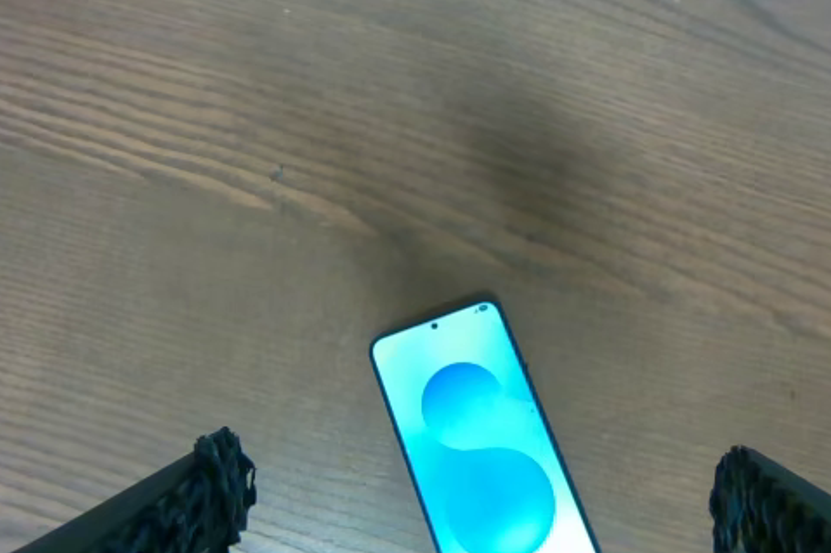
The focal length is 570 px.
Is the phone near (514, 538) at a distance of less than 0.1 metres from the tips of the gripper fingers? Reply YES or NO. NO
